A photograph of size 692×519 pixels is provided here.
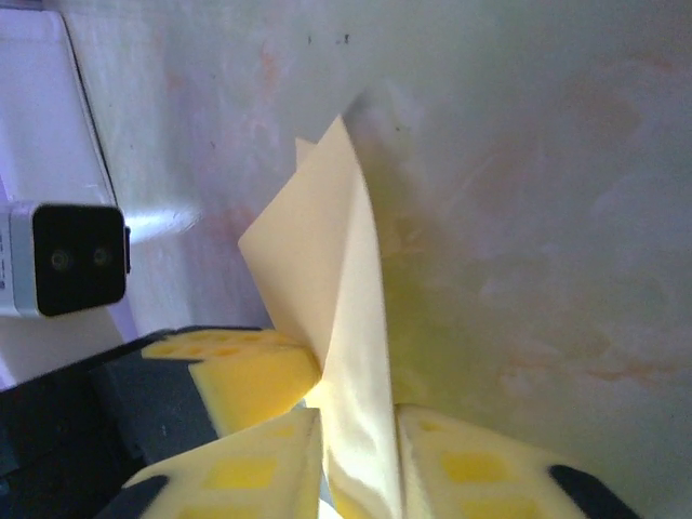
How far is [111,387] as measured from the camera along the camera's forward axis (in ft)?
0.48

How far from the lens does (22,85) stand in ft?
1.39

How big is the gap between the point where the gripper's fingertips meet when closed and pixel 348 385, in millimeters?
36

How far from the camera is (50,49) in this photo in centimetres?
44.0

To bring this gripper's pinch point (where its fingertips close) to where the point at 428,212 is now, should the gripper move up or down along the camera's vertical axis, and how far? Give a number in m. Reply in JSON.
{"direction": "up", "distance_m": 0.047}

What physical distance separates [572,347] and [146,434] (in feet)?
0.44

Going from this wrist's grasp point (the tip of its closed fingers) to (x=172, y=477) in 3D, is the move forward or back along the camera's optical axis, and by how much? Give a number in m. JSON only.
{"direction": "back", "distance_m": 0.029}

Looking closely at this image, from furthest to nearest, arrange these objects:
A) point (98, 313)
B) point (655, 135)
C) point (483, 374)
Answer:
point (98, 313) → point (483, 374) → point (655, 135)

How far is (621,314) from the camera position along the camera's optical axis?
0.223 ft

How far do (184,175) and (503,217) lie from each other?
0.20 meters

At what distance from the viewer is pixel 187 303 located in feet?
1.01

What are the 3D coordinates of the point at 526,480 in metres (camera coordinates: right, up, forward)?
(0.026, -0.032, 0.060)

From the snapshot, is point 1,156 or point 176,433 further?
point 1,156

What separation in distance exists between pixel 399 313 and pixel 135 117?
0.27 meters

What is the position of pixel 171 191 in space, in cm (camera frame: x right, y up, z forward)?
(-11.4, 4.4, 26.9)

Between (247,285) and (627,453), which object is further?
(247,285)

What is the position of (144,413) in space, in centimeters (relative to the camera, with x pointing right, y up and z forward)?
(-6.9, -5.2, 14.0)

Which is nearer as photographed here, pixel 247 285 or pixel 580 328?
pixel 580 328

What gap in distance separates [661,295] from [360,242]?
6.8cm

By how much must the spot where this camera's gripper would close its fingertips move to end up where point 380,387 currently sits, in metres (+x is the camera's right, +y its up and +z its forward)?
(0.007, 0.001, 0.024)

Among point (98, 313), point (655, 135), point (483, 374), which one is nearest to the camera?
point (655, 135)

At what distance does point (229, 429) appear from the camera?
5.19 inches

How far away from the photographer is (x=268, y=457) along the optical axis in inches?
2.75

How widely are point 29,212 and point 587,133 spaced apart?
17.0 cm

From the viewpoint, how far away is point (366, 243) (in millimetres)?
113

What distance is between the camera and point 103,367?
147mm

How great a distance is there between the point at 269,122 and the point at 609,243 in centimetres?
11.4
